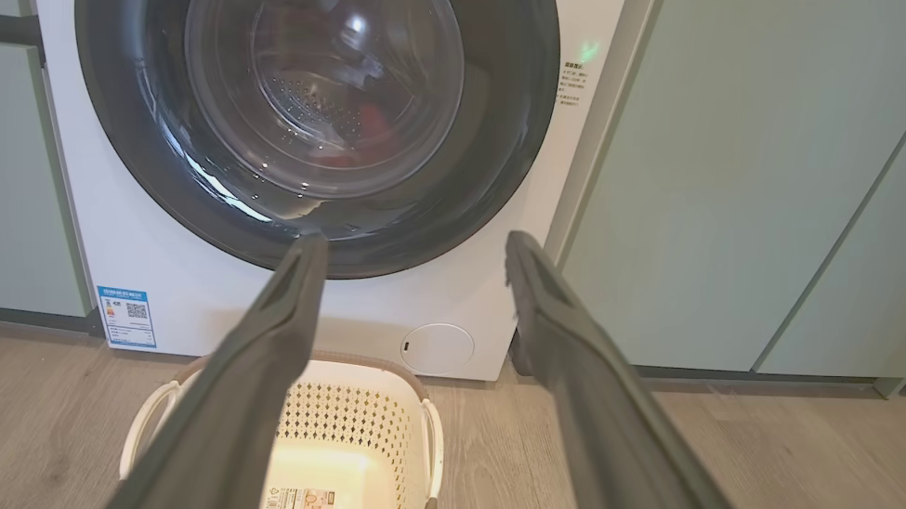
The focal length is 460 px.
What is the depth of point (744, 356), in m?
0.759
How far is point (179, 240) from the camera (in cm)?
58.5
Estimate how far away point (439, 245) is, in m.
0.553
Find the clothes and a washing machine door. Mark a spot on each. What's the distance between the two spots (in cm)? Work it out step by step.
Clothes: pixel (373, 127), depth: about 54.0 cm
Washing machine door: pixel (316, 57), depth: about 50.9 cm
Offset across the image: about 9.5 cm
Depth offset = 54.0 - 50.9 = 3.1 cm
Total distance = sqrt(offset across the image^2 + depth offset^2) = sqrt(9.5^2 + 3.1^2) = 10.0 cm
